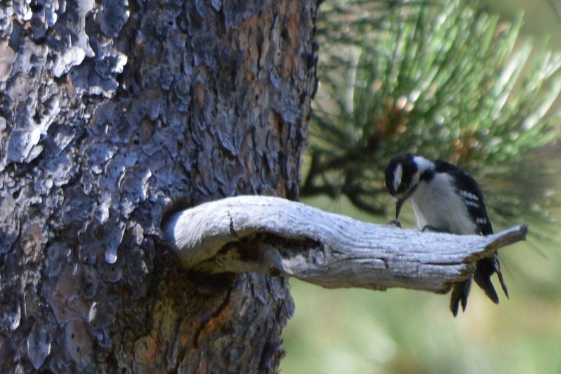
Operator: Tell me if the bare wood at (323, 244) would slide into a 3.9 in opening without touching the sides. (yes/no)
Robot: Yes
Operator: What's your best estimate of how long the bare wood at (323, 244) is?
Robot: 32.0 cm
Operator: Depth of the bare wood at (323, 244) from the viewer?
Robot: 125.1 cm
